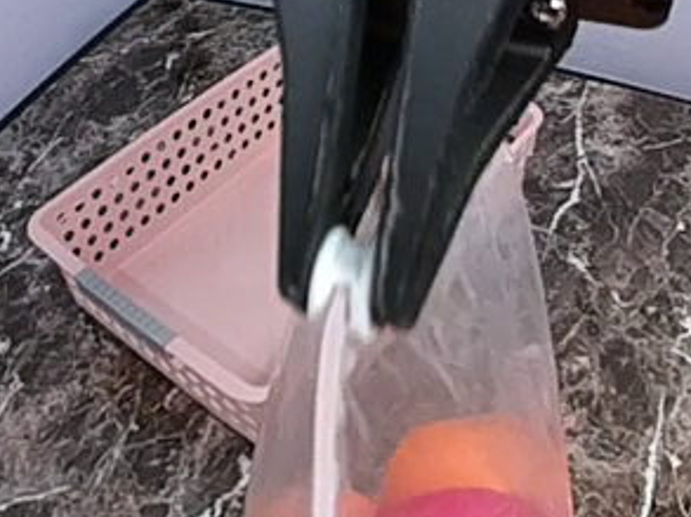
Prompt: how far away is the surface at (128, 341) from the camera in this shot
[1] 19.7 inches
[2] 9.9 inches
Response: [1] 19.7 inches

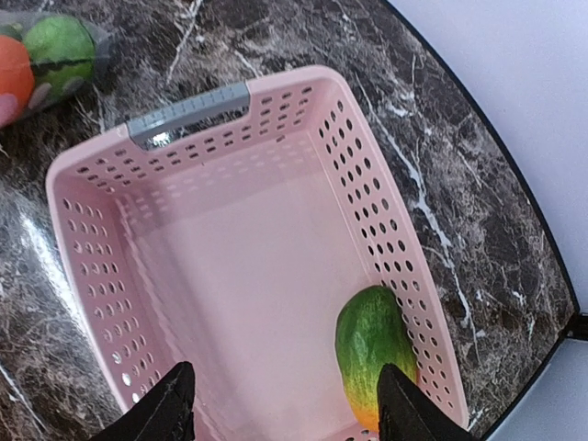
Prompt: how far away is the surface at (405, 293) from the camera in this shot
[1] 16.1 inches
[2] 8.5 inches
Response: [2] 8.5 inches

